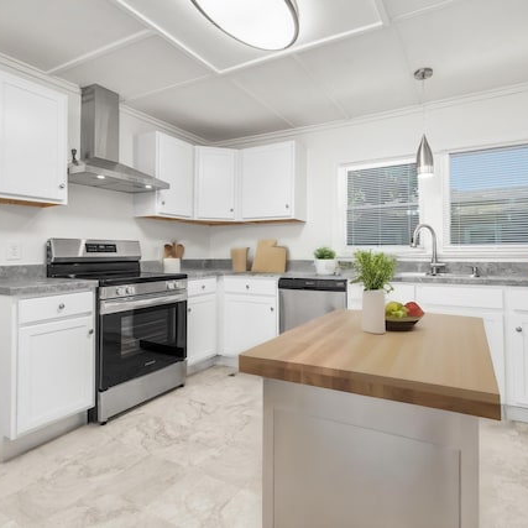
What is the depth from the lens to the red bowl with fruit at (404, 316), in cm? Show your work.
Edge pixels: (385, 314), (424, 314)
Actual size across the view ~ 15.5 cm
Apparent size = 424 - 385 = 39 px
Focal length ~ 350 px
Distance from the camera = focal length * actual size / apparent size = 350 * 15.5 / 39 = 139.1 cm
